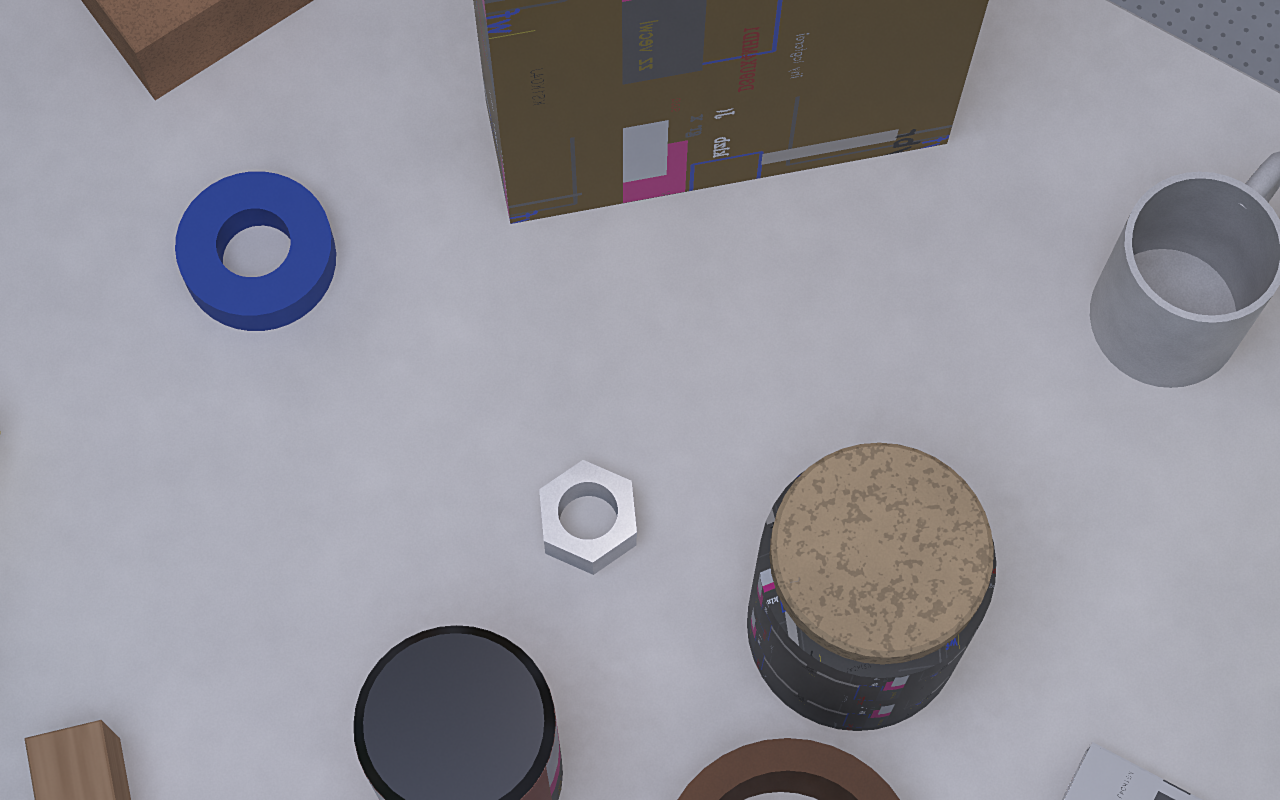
(1) Along the viewing direction, how far away is the mug seen at (1193, 268) in mm?
Solution: approximately 1064 mm
(2) What's the spatial distance between the mug seen at (1193, 268) and the jar seen at (869, 585) in mm?
Solution: approximately 264 mm
(3) Let me check the distance from pixel (173, 216) to pixel (814, 236). Measure in mm.
Solution: approximately 282 mm
(4) So how far is pixel (71, 261) from the nut seen at (582, 486) in mm?
Solution: approximately 249 mm
(5) Which lies at a shorter distance from the camera: the jar seen at (869, 585) or pixel (814, 236)?
Solution: the jar seen at (869, 585)
